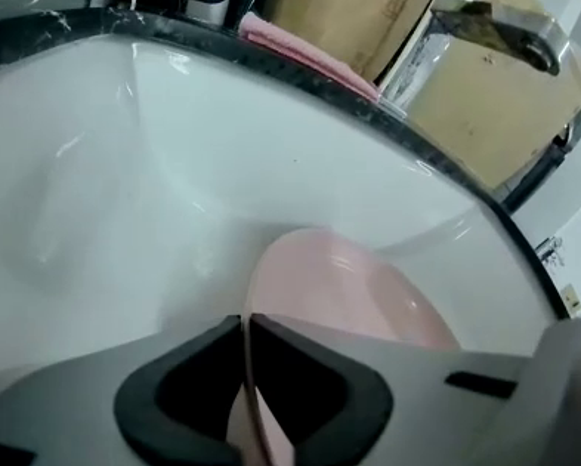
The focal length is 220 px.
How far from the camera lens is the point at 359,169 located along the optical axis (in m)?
0.183

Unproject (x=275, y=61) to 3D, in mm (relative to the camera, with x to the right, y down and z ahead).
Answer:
(-5, -101, 110)

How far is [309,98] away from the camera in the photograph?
0.133m

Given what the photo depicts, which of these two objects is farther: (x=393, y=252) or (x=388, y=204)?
(x=393, y=252)

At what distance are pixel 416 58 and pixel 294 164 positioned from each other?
0.155 metres

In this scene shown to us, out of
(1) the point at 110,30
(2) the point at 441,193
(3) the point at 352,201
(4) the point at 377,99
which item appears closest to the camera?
(1) the point at 110,30

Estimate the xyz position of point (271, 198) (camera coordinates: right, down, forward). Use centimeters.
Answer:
(-1.6, -2.8, 18.5)

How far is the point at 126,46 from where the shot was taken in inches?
2.88

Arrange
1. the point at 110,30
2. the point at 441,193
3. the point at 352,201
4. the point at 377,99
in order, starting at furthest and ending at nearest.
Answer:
the point at 441,193
the point at 352,201
the point at 377,99
the point at 110,30

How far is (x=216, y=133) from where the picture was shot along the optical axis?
13.3 cm

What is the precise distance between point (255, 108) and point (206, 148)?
43mm

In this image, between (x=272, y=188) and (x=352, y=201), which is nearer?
(x=272, y=188)

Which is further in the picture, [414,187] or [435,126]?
[435,126]

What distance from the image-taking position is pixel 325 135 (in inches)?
6.05

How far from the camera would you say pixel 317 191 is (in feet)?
0.618

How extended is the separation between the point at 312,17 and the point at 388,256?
29.4 cm

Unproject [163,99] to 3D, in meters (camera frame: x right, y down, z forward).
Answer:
(-0.075, -0.081, 0.106)

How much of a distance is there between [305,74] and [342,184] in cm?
9.5

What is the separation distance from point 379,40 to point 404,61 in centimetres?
6.0

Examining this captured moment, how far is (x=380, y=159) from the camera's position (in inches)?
7.10

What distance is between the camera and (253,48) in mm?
101

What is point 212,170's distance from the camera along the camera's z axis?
0.153 metres

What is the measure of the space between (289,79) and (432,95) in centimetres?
24.5
